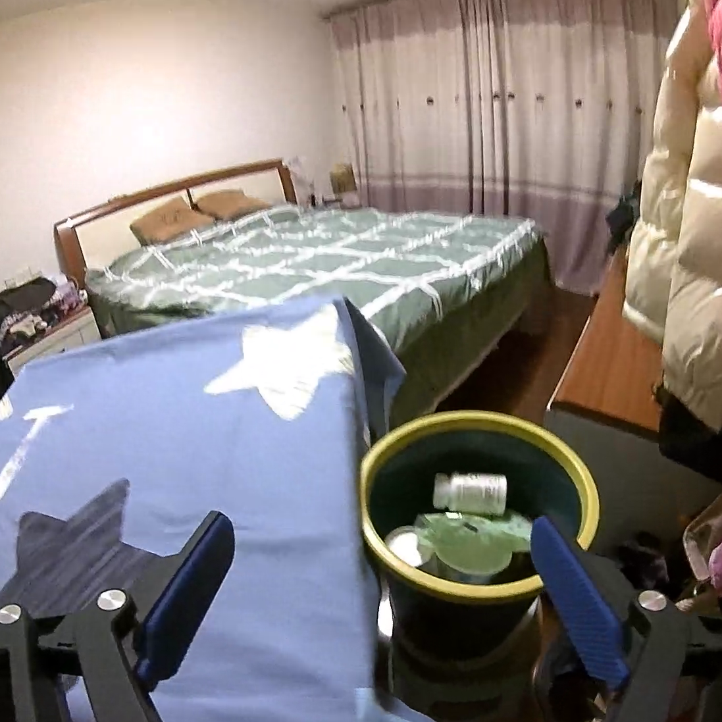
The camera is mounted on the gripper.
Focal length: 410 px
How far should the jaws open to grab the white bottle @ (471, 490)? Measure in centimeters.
4.5

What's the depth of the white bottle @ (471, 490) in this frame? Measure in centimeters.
43.3

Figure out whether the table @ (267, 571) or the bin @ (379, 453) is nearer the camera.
table

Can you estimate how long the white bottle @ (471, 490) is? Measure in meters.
0.082

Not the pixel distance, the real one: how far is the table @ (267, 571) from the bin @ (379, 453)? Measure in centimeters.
18.8

